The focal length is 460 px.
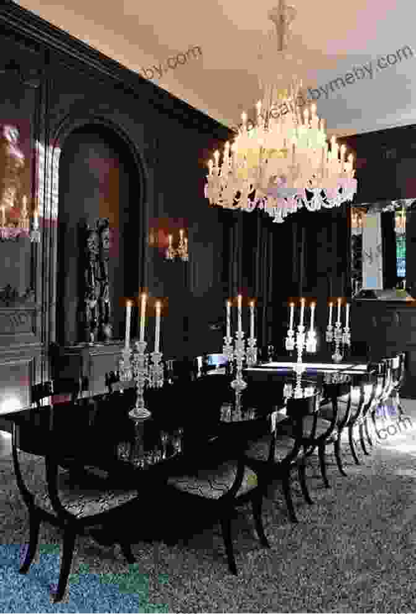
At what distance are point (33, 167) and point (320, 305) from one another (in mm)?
4967

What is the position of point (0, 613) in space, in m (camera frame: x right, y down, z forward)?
(-0.85, 1.26, 1.89)

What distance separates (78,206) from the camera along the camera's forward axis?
525cm

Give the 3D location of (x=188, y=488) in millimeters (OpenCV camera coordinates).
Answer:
(-97, 907, 2295)

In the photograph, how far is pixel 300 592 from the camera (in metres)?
2.04

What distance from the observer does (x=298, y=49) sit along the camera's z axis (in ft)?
16.9

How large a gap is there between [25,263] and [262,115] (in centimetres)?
263

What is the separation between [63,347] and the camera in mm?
4520

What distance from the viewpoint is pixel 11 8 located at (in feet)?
13.4

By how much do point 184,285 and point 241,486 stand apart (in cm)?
437

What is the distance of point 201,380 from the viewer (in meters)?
3.59

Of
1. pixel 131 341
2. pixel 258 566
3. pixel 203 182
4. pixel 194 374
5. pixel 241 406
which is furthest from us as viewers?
pixel 203 182

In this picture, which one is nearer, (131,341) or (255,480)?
(255,480)

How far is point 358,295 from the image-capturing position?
726 cm

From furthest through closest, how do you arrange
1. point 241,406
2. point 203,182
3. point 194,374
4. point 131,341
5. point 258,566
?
point 203,182 > point 131,341 > point 194,374 > point 241,406 > point 258,566

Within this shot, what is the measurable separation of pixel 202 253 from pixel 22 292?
317 centimetres

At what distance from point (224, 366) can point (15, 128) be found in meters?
2.94

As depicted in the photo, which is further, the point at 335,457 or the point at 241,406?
the point at 335,457

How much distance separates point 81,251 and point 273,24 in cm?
310

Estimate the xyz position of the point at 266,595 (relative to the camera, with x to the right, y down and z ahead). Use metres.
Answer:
(0.26, 1.26, 2.02)

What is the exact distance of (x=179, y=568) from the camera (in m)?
2.22

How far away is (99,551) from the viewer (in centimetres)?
235

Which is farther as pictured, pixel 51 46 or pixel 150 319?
pixel 150 319
